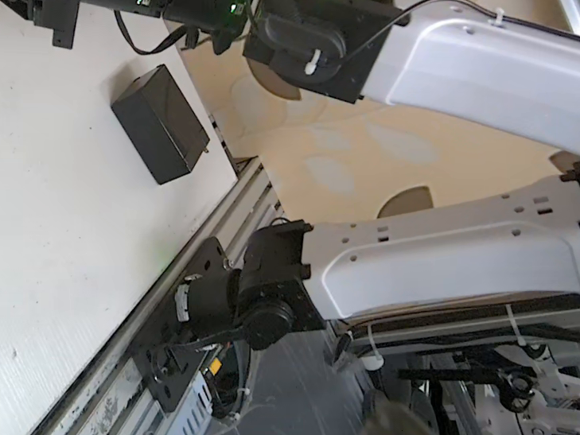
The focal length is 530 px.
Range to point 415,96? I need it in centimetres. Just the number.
36
